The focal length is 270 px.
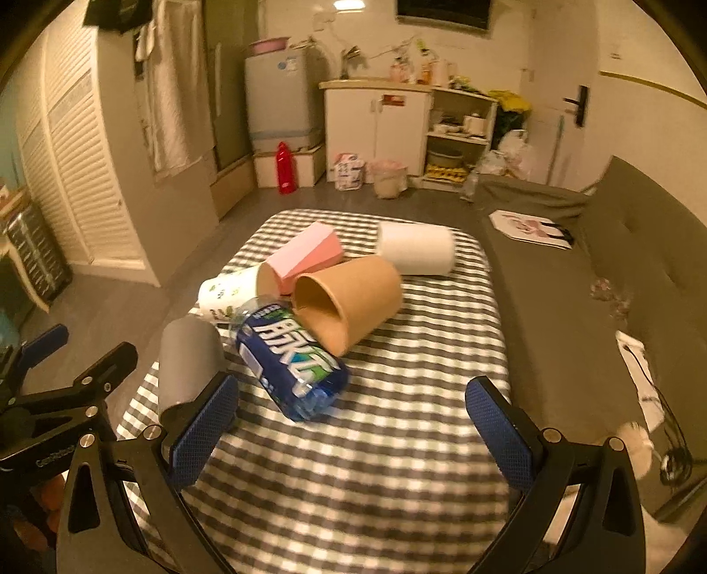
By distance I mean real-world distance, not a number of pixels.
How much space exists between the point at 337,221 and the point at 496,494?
47.0 centimetres

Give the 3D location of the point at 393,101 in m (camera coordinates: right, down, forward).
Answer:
(0.269, -1.319, 1.491)

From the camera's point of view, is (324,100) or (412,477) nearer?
(412,477)

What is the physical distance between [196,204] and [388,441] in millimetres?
1549

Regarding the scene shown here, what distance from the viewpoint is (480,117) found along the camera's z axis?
157.7cm

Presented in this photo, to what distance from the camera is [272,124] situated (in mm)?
1605

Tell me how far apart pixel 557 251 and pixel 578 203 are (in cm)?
34.0

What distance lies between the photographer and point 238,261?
40.2cm

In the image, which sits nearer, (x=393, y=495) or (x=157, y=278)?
(x=393, y=495)

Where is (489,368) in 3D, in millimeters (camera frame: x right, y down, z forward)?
(148, 79, 263)

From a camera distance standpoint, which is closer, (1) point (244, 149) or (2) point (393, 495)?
(2) point (393, 495)

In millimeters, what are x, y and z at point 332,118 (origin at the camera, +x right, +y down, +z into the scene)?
(-148, -1258, 1634)

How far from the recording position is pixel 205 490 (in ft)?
0.55

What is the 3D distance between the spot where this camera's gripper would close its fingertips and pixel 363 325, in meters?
0.12

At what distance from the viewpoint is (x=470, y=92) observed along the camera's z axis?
1.41m

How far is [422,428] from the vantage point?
8.66 inches

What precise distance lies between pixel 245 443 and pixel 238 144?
6.590 ft

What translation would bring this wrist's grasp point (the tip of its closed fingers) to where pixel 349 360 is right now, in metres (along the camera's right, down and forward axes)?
(-0.005, 0.030, 0.147)

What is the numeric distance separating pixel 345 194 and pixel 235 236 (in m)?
0.82

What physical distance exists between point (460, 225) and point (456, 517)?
5.198 ft

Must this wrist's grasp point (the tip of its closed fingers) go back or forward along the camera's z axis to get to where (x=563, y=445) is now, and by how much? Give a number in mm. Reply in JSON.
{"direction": "back", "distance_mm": 74}

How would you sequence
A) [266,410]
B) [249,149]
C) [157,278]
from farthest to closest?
[249,149]
[157,278]
[266,410]

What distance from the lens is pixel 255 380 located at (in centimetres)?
25.5

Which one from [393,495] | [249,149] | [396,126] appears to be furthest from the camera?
[249,149]

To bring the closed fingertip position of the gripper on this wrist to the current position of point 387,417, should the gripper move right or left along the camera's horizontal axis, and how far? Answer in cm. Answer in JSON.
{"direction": "right", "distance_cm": 2.9}

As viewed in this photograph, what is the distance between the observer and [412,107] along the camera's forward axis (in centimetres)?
149.9

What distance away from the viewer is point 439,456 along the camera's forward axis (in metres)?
0.20
